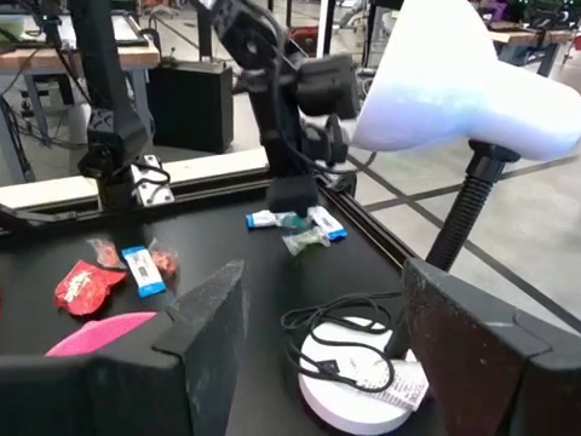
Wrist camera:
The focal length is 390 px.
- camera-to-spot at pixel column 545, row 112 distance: 26.2 cm
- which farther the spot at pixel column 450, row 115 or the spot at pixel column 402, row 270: the spot at pixel column 402, row 270
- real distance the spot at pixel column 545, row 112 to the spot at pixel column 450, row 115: 6.3 cm
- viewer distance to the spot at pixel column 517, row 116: 26.4 cm
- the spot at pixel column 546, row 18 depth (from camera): 296.8 cm
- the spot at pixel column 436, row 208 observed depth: 236.8 cm
